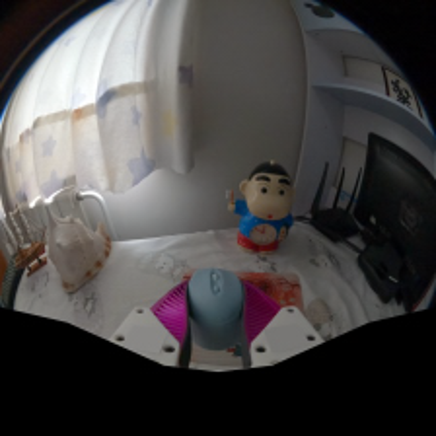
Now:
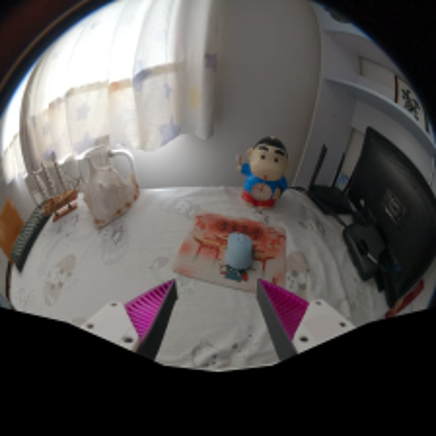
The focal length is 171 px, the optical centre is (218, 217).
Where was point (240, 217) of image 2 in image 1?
[240, 270]
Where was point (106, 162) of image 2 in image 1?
[74, 207]
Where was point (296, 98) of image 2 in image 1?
[284, 113]
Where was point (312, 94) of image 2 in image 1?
[300, 106]
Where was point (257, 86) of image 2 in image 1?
[240, 103]
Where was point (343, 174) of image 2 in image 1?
[343, 191]
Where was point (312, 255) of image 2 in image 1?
[332, 298]
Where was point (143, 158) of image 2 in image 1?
[114, 202]
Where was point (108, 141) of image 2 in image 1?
[75, 181]
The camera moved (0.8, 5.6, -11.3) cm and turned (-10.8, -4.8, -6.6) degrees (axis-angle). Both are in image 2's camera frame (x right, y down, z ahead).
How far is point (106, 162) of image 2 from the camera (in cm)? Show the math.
In image 1: (74, 207)
Lens distortion: too large to triangulate
Estimated depth ≈ 61.5 cm
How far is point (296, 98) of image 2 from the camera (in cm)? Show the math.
In image 1: (284, 113)
Lens distortion: too large to triangulate
Estimated depth ≈ 54.4 cm
